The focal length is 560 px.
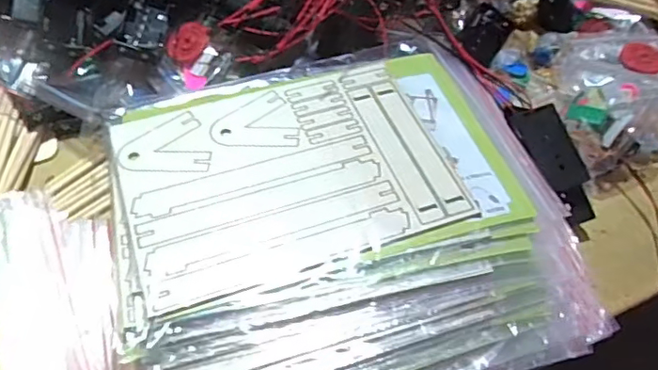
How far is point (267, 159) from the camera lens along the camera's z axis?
32.2cm

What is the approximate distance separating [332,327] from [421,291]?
51 millimetres

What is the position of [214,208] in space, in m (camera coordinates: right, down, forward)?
(-0.062, 0.013, 0.302)

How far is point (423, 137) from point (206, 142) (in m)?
0.130

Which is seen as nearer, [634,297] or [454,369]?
[454,369]

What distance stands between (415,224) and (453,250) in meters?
0.024

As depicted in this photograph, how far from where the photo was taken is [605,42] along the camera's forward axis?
0.461m

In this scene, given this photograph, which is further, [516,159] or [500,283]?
[516,159]

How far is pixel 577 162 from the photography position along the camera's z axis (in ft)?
1.210

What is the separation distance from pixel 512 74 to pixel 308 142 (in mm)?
214

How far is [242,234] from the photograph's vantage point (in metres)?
0.294

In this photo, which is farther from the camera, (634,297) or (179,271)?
(634,297)

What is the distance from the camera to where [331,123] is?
339 millimetres

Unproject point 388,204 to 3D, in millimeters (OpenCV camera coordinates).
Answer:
(33, 11, 306)

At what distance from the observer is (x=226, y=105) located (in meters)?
0.345

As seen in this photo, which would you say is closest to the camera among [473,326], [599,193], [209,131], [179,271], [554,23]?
[179,271]

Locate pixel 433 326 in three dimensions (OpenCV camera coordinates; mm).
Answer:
(56, 75, 295)

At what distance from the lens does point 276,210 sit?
30.3 cm

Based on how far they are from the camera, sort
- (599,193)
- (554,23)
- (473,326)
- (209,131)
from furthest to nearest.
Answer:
1. (554,23)
2. (599,193)
3. (209,131)
4. (473,326)

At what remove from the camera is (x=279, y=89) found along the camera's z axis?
1.164 feet

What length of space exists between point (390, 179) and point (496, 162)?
0.070 metres

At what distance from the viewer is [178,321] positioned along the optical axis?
26.7cm

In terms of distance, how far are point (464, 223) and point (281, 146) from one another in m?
0.114
